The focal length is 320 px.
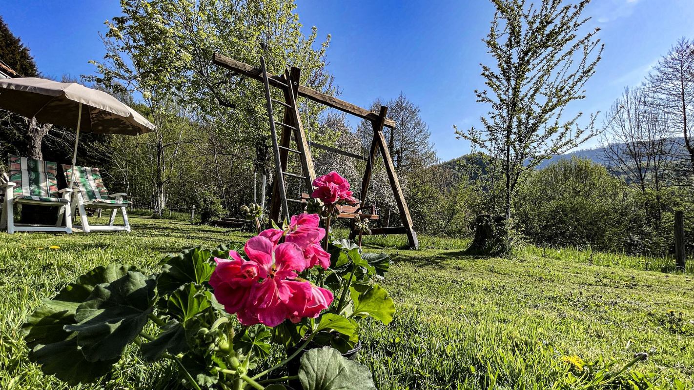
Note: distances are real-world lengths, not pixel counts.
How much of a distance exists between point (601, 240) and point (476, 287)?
35.8 ft

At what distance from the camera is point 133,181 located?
17828 mm

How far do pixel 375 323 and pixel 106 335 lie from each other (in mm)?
1406

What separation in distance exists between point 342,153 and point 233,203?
1062 centimetres

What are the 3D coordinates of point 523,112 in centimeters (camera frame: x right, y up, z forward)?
(358, 168, 640)

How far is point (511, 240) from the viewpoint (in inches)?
252

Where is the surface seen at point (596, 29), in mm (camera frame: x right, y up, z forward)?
(4743, 3145, 6012)

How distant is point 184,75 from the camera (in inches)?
320

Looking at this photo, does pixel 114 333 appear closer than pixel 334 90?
Yes

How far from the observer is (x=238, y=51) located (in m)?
7.88

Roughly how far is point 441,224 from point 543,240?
12.4 feet

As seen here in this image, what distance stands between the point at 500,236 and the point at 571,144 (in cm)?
238

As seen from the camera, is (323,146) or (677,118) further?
(677,118)

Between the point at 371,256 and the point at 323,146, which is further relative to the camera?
the point at 323,146

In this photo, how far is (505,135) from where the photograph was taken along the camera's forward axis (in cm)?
659

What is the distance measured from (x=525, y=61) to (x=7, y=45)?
67.6 feet

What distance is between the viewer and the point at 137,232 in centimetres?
575

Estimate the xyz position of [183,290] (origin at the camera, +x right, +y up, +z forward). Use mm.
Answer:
(-367, -215, 708)

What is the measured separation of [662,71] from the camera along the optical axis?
477 inches

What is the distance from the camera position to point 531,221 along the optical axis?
12211 millimetres

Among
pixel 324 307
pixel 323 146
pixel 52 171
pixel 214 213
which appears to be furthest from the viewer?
pixel 214 213

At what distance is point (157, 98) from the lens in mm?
8297

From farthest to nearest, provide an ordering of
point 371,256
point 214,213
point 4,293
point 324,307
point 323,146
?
1. point 214,213
2. point 323,146
3. point 4,293
4. point 371,256
5. point 324,307
